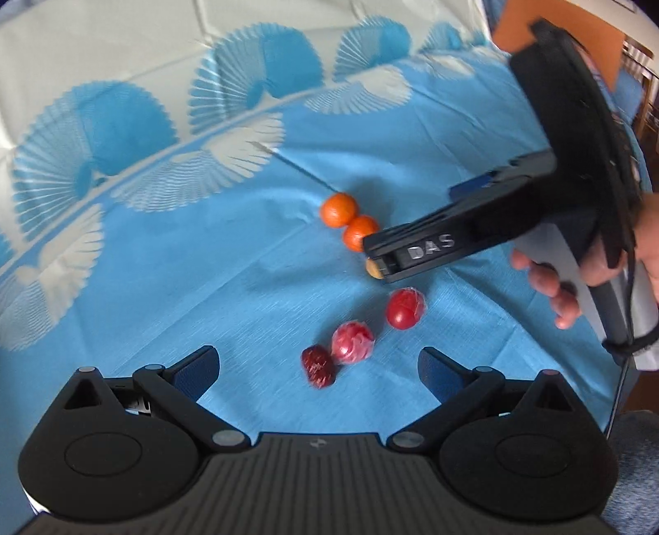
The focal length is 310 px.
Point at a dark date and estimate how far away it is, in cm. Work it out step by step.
Position in the image: (317, 366)
Endpoints: (312, 346), (328, 386)
Apparent size = sqrt((328 - 312)^2 + (386 - 346)^2) = 43 px
True size ≈ 3.1 cm
Depth = focal length * true size / apparent size = 310 * 3.1 / 43 = 22.3 cm
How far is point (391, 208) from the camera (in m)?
0.305
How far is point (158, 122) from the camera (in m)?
0.350
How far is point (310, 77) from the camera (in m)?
0.469
